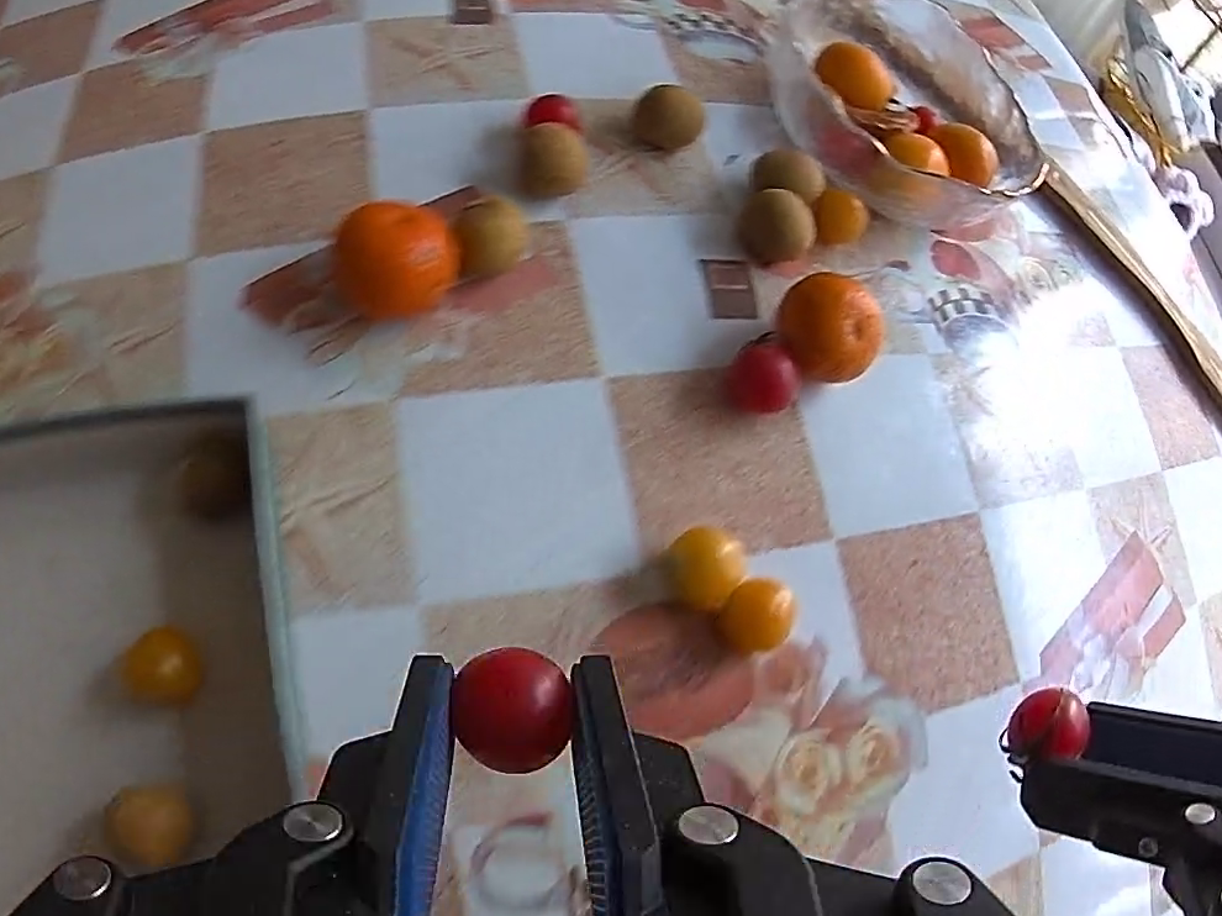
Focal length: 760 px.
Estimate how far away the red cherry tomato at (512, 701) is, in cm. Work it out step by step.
True span ≈ 2.0 cm
Endpoints: (512, 647), (512, 774)
Span in the image = 774 − 647 = 127 px
Depth = focal length × true span / span in the image = 760 × 2.0 / 127 = 12.0 cm
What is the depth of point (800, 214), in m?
0.245
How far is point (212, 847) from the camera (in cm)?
17.9
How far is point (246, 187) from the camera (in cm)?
25.4
